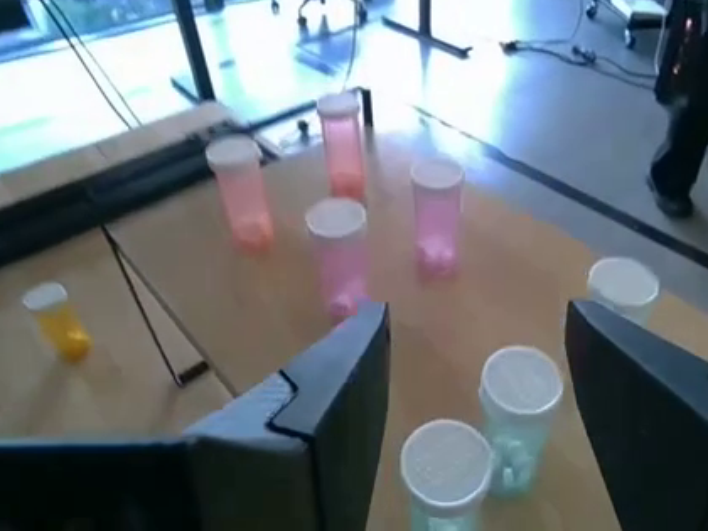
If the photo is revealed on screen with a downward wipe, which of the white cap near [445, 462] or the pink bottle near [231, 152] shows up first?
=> the pink bottle
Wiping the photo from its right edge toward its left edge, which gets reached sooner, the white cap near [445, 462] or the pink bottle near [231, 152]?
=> the white cap
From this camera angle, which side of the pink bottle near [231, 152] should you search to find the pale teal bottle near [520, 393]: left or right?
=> right
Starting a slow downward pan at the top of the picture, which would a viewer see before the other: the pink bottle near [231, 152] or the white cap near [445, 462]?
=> the pink bottle
